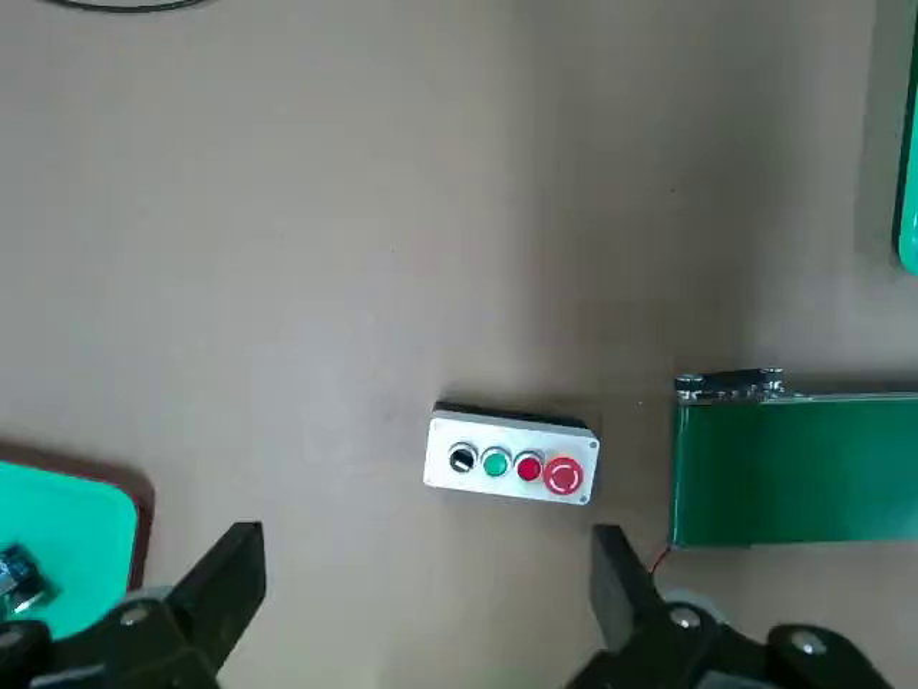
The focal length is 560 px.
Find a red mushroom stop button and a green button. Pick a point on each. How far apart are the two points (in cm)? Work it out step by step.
Red mushroom stop button: pixel (562, 477), depth ≈ 53.9 cm
Green button: pixel (495, 462), depth ≈ 54.7 cm
Gap in the image plane ≈ 6.6 cm
Depth gap = 54.7 - 53.9 = 0.8 cm
Total distance = sqrt(gap in the image plane^2 + depth gap^2) = sqrt(6.6^2 + 0.8^2) = 6.6 cm
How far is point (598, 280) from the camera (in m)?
0.60
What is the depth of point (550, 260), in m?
0.59
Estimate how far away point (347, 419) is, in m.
0.62
